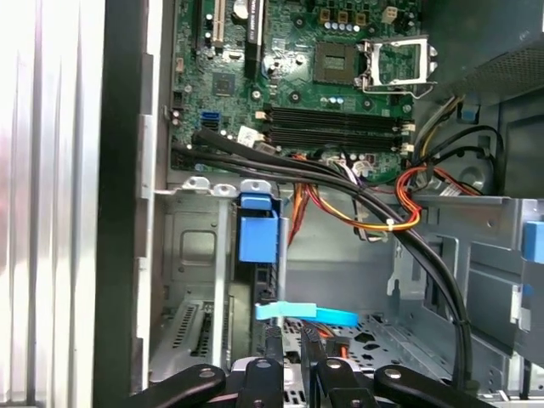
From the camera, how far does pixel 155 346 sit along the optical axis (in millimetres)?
243

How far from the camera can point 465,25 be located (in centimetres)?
28.3

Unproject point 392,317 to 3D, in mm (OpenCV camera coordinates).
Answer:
(133, 122, 371)

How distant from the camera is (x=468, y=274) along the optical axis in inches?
10.08

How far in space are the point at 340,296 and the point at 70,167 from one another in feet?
1.02

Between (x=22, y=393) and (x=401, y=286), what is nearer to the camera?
(x=401, y=286)

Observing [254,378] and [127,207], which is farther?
[127,207]

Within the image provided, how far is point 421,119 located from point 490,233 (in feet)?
0.56

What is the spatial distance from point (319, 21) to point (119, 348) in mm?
332

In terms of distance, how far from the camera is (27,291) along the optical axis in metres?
0.33

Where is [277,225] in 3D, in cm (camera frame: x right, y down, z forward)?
(0.3, 1.1, 20.8)

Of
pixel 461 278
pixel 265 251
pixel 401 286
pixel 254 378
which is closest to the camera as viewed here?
pixel 254 378

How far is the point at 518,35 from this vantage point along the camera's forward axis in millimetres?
229

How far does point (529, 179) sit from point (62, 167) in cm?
46.4

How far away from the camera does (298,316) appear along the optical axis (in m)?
0.19

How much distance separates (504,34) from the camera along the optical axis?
241 millimetres

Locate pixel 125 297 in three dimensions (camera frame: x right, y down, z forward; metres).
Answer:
(-0.077, 0.047, 0.175)

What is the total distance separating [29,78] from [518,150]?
1.632ft

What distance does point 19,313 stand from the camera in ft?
1.10

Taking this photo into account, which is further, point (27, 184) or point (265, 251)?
point (27, 184)

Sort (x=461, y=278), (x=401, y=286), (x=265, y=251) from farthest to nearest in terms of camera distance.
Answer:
(x=401, y=286)
(x=461, y=278)
(x=265, y=251)

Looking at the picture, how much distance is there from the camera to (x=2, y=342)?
335mm

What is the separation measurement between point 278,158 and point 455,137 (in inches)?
7.66
